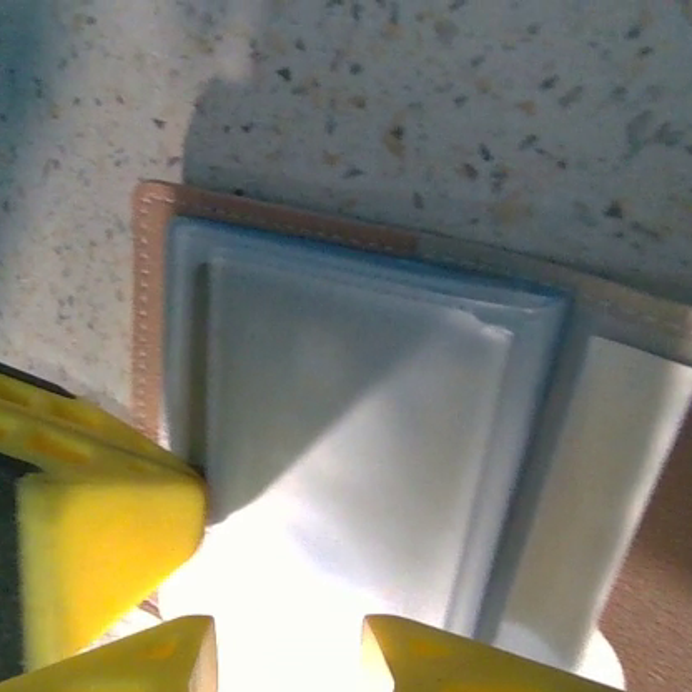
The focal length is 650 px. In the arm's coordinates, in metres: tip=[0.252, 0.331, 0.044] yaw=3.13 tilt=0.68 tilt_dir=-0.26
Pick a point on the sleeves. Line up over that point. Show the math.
Sleeves: pixel (360, 449)
Going straight down, the gripper lands at: (366, 581)
Gap right in the image ≈ 0.000 m
Gap up in the image ≈ 0.025 m
Image right, in the arm's axes = (cos(yaw), sin(yaw)) = (cos(3.13), sin(3.13)) = (-1.000, 0.012)
Image up, in the arm's axes = (-sin(yaw), cos(yaw)) = (-0.012, -1.000)
Move = gap right · image right + gap up · image up = 0.000 · (-1.000, 0.012) + 0.025 · (-0.012, -1.000) = (0.000, -0.025) m
Goal = tip + move = (0.252, 0.331) + (0.000, -0.025) = (0.252, 0.306) m
Distance to move = √(0.000² + (-0.025)²) = 0.025 m
Lined up already (within 0.02 m)? 0.025 ≥ 0.02, so no
